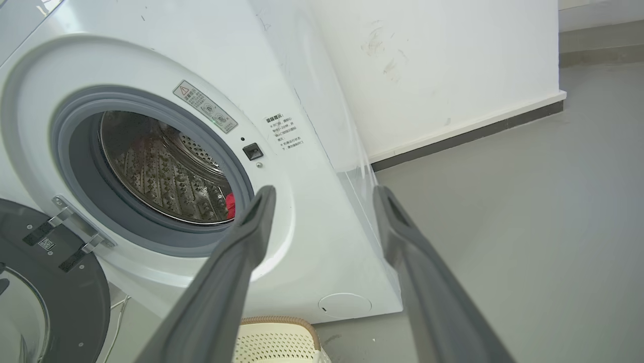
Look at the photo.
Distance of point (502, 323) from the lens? It's about 18.3in away.
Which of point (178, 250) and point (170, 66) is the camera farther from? Point (178, 250) is the farther one.
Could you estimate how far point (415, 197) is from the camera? Approximately 33.1in.
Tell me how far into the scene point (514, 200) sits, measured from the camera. Roughly 25.9in.
